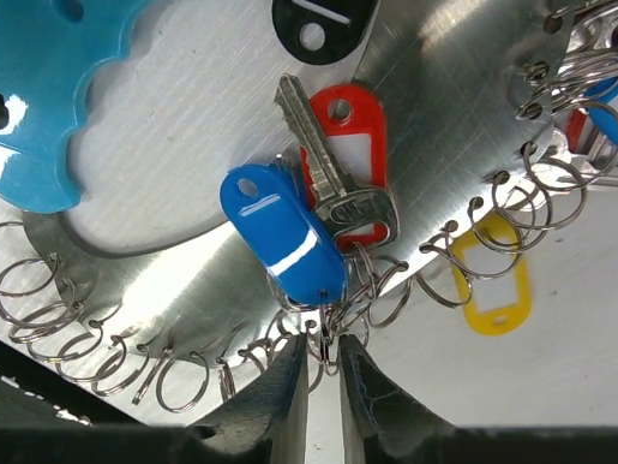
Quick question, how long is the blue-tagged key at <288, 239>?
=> Around 4.8cm long.
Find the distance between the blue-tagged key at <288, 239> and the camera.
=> Around 13.3cm.
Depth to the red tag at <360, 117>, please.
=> It's 11.7cm away.
